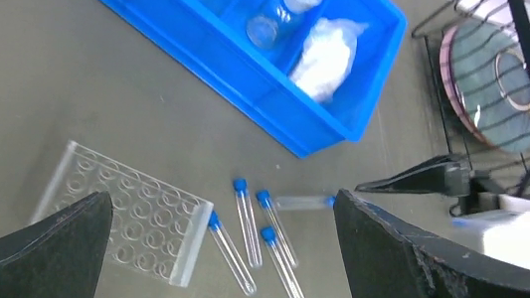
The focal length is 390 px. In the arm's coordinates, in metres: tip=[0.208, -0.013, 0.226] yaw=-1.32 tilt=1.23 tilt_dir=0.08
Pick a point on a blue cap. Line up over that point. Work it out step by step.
Blue cap: pixel (264, 195)
Where the gripper would land: (118, 243)
Gap right in the image ≈ 0.140 m
Gap up in the image ≈ 0.053 m
Image right, in the arm's axes = (cos(yaw), sin(yaw)) = (cos(-1.32), sin(-1.32)) = (0.248, -0.969)
Image up, in the arm's axes = (-sin(yaw), cos(yaw)) = (0.969, 0.248)
Move = gap right · image right + gap up · image up = 0.140 · (0.248, -0.969) + 0.053 · (0.969, 0.248) = (0.086, -0.123) m
Target = tip + move = (0.208, -0.013) + (0.086, -0.123) = (0.294, -0.136) m
Length of the move = √(0.086² + (-0.123)²) = 0.150 m
Lined up to begin with (within 0.02 m)? 0.150 ≥ 0.02, so no
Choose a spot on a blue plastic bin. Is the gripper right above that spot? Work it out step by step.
Blue plastic bin: pixel (197, 18)
Where the gripper would land: (118, 243)
Gap right in the image ≈ 0.039 m
Gap up in the image ≈ 0.190 m
Image right, in the arm's axes = (cos(yaw), sin(yaw)) = (cos(-1.32), sin(-1.32)) = (0.248, -0.969)
Image up, in the arm's axes = (-sin(yaw), cos(yaw)) = (0.969, 0.248)
Move = gap right · image right + gap up · image up = 0.039 · (0.248, -0.969) + 0.190 · (0.969, 0.248) = (0.194, 0.009) m
Target = tip + move = (0.208, -0.013) + (0.194, 0.009) = (0.402, -0.004) m
Length of the move = √(0.194² + 0.009²) = 0.194 m
Lined up (within 0.02 m)? 0.194 ≥ 0.02, so no
